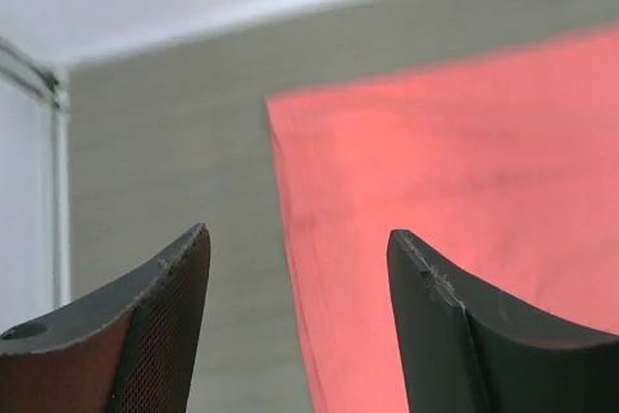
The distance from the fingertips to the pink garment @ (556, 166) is 36.6 cm.
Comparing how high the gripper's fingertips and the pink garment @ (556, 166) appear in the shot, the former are lower.
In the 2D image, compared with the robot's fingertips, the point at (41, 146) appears higher.
